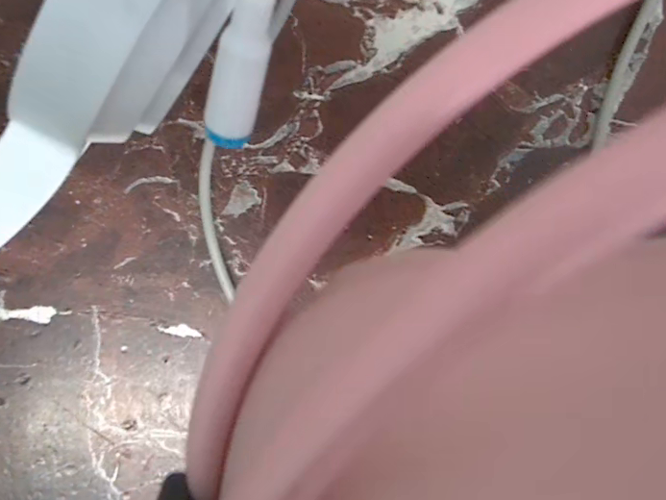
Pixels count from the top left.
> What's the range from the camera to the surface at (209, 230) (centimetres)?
22.4
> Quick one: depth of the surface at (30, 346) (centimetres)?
21.8
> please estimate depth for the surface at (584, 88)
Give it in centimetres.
25.3
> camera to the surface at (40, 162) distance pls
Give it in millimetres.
147
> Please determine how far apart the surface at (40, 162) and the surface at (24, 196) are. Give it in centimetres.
1.0
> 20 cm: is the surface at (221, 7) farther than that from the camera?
no
